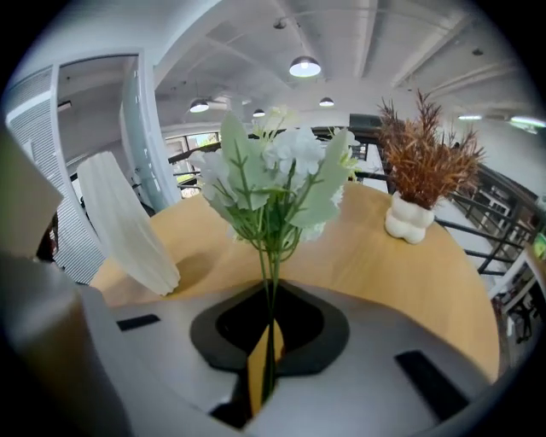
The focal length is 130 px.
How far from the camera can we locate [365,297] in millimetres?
129

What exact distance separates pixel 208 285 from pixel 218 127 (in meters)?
5.62

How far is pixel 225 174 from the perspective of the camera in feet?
0.29

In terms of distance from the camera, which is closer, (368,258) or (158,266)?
(158,266)

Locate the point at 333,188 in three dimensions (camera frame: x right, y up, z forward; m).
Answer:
(0.045, 0.023, 0.090)

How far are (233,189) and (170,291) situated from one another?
200 millimetres

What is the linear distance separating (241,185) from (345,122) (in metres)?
5.66

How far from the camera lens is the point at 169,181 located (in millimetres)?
1169

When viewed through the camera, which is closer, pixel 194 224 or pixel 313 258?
pixel 313 258

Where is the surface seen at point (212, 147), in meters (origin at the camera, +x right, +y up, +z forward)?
(-0.451, 0.533, 0.840)

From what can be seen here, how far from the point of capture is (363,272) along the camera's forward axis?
15.8cm

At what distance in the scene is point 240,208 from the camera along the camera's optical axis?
9.9cm

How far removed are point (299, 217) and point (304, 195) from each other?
18 mm

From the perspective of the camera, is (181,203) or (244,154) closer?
(244,154)

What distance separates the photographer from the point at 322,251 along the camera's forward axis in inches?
8.10

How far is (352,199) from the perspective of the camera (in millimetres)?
349

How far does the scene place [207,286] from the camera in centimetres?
16.8
